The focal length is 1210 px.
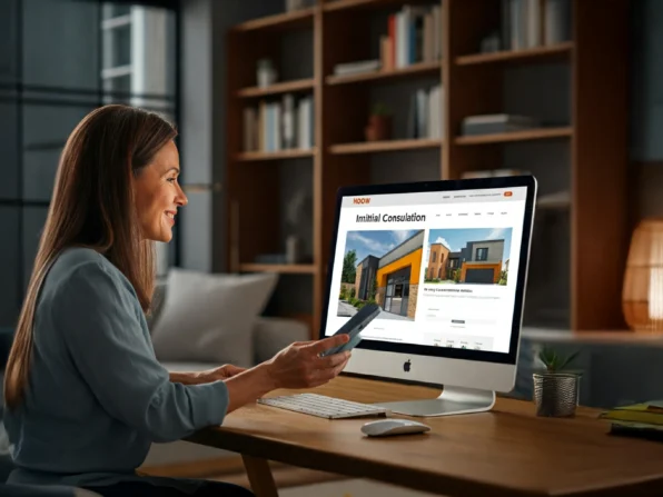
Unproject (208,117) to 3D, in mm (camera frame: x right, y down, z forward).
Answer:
(-628, -671, 6147)

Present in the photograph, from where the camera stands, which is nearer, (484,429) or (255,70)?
(484,429)

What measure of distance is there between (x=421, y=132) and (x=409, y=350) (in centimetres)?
301

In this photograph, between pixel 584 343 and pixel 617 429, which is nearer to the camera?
pixel 617 429

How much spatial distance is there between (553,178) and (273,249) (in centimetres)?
194

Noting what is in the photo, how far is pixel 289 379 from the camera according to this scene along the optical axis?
1967mm

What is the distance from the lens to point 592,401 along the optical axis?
4.23 meters

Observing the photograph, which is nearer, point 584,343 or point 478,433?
point 478,433

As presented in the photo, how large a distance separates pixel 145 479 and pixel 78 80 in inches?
171

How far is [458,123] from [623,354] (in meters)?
1.29

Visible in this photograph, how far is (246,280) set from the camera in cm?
529

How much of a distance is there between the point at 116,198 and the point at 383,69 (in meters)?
3.53

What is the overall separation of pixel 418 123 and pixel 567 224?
2.75 ft

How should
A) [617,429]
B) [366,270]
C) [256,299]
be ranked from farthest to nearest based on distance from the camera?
1. [256,299]
2. [366,270]
3. [617,429]

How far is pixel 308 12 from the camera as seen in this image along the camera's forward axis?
5.66m

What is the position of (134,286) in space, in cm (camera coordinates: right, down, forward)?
(-33, 6, 199)

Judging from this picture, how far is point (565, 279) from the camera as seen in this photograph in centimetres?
477

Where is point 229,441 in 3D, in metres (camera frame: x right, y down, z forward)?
(-0.16, 0.31, 1.90)

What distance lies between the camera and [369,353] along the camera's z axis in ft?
7.69

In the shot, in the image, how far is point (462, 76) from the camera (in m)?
4.94

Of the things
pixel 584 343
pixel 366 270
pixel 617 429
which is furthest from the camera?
pixel 584 343

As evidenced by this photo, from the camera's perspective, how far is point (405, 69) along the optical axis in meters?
5.16

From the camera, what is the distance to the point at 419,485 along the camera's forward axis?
1546mm
